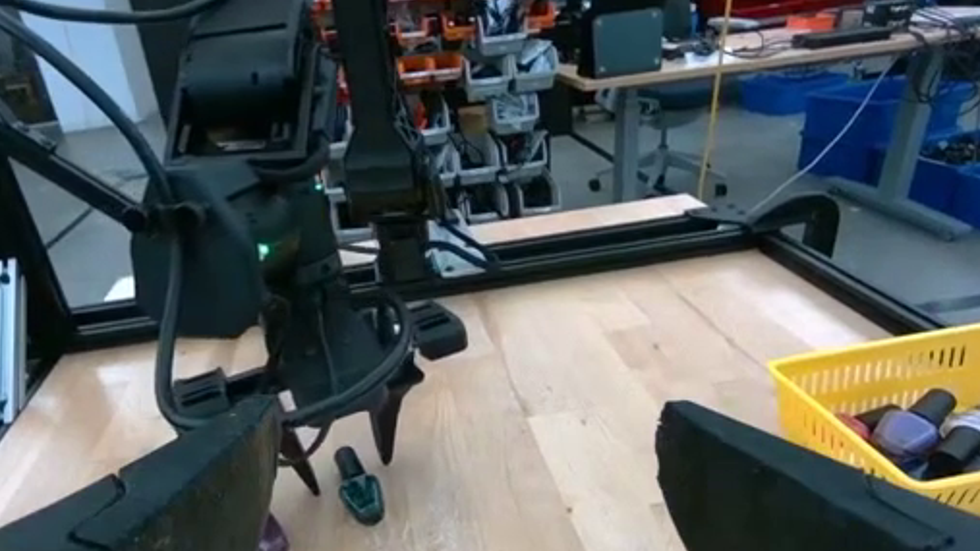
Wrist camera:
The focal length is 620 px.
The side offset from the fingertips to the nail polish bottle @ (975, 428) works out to 0.305 m right.
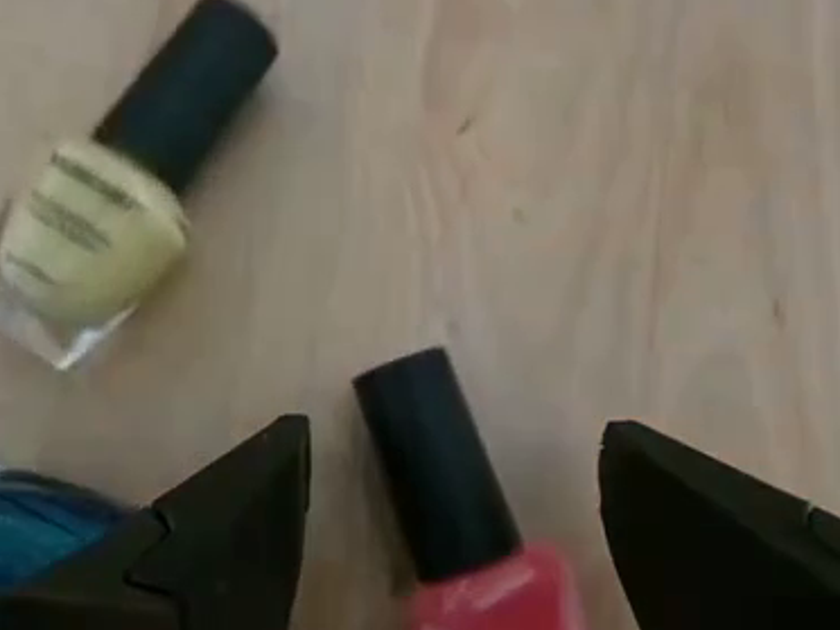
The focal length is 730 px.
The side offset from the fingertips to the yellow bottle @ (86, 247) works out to 0.053 m left.
